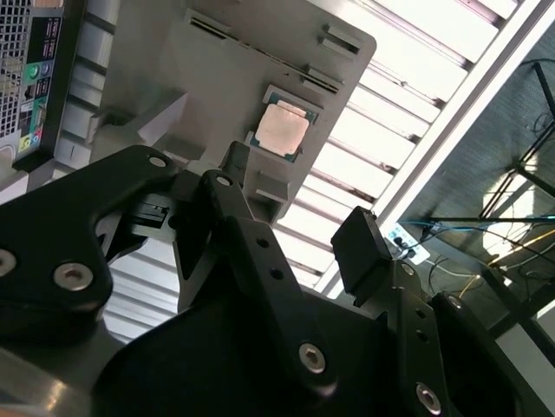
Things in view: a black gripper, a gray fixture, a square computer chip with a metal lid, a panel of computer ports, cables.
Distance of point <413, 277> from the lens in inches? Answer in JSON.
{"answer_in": 4.7}

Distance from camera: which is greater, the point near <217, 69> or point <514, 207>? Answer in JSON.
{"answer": "point <514, 207>"}

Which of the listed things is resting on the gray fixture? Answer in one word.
Chip

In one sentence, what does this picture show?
A black robotic gripper is above a gray fixture holding a computer processor, with a slatted light surface beneath and part of a computer's port panel at the upper left.

